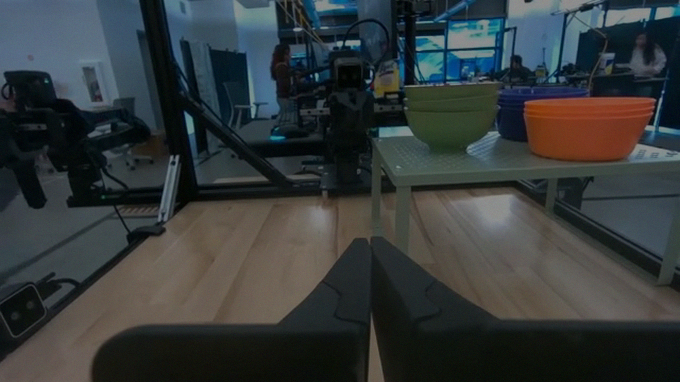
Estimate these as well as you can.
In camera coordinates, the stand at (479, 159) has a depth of 39.7 cm.
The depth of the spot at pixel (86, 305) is 42.1 cm.
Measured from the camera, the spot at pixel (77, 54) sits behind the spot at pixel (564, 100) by 292.1 cm.
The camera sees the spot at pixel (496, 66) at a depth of 391.4 cm.
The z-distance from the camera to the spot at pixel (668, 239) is 38.5 cm.
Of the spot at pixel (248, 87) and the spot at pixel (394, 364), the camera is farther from the spot at pixel (248, 87).
